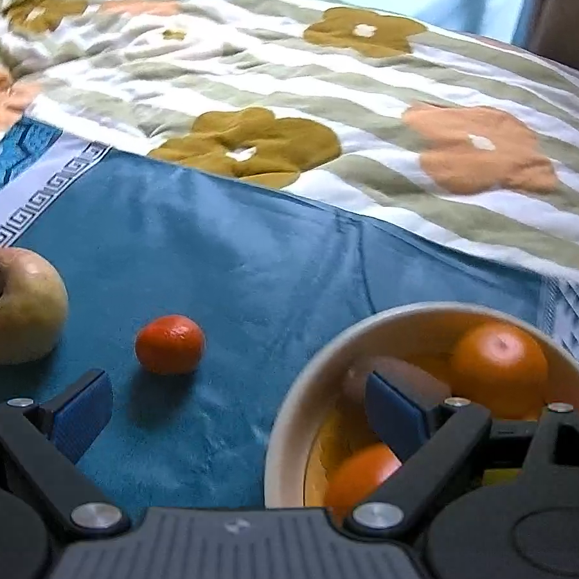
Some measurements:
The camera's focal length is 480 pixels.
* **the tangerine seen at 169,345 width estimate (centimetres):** 4.0
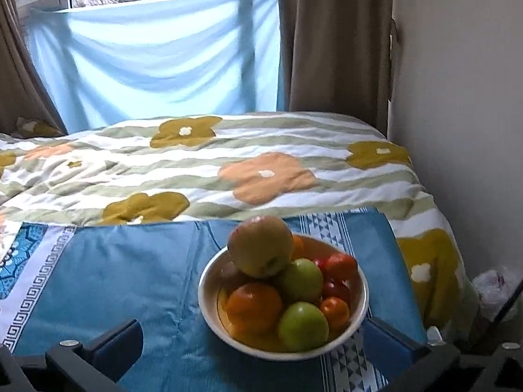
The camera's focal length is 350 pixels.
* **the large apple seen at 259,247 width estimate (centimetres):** 7.2
